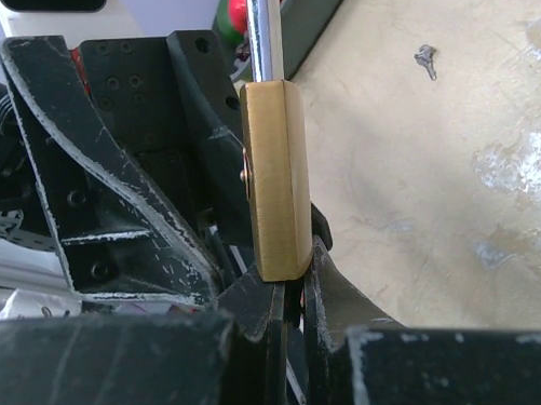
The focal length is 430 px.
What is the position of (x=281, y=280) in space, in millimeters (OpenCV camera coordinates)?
(3, 18, 100)

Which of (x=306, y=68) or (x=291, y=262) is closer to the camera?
(x=291, y=262)

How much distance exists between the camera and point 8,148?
9.01 inches

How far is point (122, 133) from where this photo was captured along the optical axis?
18.3 centimetres

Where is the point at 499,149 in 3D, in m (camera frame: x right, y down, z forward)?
(0.133, -0.031, 0.237)

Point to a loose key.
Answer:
(427,62)

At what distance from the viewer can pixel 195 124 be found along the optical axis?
19.6 cm

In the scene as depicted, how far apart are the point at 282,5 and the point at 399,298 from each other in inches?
12.23

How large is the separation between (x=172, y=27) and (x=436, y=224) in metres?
0.551

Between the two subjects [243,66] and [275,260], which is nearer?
[275,260]

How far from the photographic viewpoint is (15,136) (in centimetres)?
22.7

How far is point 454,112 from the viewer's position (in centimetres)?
27.4

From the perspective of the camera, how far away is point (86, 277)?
0.167m

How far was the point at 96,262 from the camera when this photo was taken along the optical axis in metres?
0.165

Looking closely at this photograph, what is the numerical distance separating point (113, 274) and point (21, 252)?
66.2 centimetres

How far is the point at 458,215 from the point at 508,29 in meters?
0.124

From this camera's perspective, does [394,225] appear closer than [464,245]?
No

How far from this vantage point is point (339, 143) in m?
0.377
